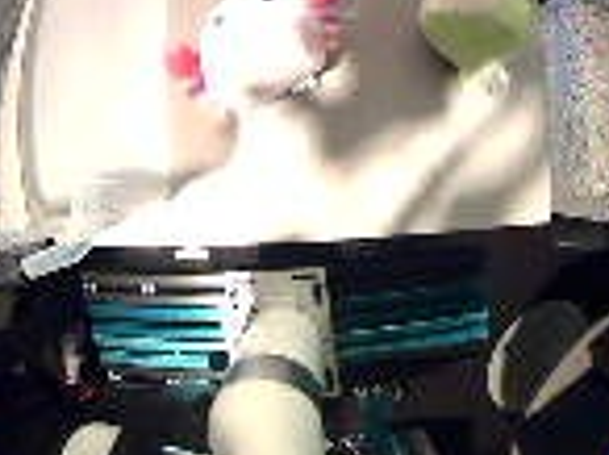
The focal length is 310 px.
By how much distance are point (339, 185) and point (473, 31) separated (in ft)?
0.73

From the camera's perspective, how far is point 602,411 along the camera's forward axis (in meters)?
0.50

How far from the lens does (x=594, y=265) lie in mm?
1097

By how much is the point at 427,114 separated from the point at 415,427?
1396 mm

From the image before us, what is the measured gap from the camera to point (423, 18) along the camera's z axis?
27.6 centimetres

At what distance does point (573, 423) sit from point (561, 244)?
1.895 feet

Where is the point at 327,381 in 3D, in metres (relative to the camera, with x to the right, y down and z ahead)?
(0.020, 0.218, 0.433)

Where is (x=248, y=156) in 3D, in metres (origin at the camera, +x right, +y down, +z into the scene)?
(-0.066, -0.077, 0.360)

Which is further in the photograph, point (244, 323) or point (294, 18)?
point (244, 323)

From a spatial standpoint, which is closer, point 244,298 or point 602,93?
point 244,298

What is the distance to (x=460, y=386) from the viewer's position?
1208mm

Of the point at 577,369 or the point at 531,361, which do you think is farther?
the point at 531,361

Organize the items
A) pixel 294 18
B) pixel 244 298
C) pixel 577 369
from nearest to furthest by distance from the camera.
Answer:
pixel 294 18 → pixel 244 298 → pixel 577 369

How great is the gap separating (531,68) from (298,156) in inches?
13.55

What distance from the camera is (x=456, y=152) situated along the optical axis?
1.130 ft

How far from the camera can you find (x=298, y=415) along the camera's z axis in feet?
0.74

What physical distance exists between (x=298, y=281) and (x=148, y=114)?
10.52 inches

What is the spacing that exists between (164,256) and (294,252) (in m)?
0.18

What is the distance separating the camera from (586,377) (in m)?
0.65

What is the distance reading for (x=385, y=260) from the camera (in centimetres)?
42.3

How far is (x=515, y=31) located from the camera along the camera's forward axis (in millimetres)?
224

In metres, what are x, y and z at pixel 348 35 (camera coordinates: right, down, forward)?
(0.038, -0.225, 0.333)

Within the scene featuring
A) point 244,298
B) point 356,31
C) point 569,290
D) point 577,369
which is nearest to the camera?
point 356,31
